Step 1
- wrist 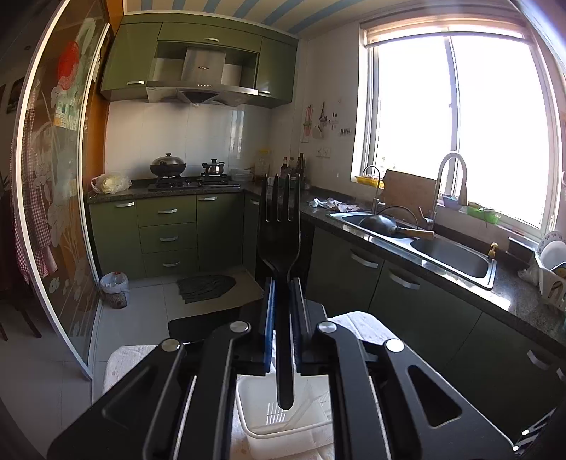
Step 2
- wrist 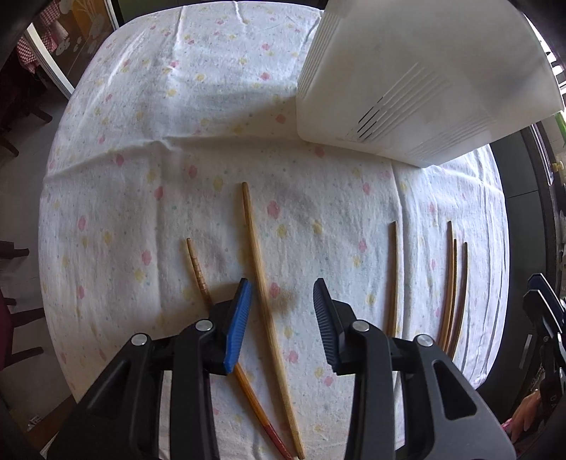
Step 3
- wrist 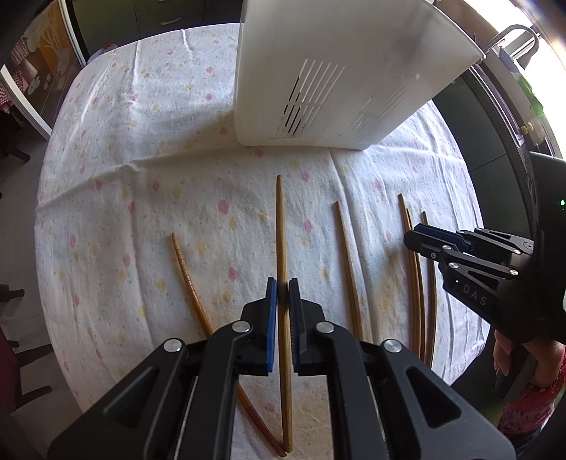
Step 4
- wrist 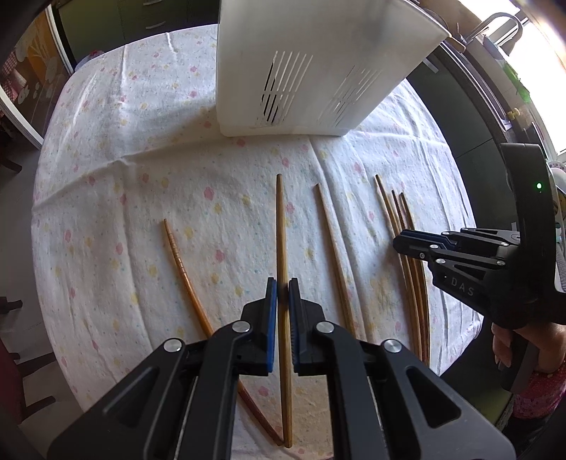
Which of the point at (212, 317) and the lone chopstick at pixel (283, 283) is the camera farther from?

the point at (212, 317)

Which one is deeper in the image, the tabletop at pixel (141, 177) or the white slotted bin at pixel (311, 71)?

the tabletop

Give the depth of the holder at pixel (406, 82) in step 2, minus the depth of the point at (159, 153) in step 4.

-0.09 m

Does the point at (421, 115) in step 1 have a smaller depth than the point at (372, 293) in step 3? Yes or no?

no

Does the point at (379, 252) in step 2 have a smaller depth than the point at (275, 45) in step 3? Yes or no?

no

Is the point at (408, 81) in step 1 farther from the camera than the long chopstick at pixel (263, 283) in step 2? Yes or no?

yes

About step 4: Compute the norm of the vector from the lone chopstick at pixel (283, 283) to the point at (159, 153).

0.15 m

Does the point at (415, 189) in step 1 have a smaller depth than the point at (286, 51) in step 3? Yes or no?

no

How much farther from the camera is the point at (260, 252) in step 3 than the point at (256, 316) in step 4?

0.07 m

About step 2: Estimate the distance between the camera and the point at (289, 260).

0.14 m

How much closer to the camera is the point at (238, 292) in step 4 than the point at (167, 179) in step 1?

1.45 m

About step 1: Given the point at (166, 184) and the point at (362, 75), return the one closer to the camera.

the point at (362, 75)

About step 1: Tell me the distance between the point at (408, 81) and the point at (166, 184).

2.00 m

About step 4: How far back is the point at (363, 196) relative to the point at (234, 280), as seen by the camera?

0.04 m

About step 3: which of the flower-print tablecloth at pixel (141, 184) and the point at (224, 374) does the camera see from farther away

the flower-print tablecloth at pixel (141, 184)

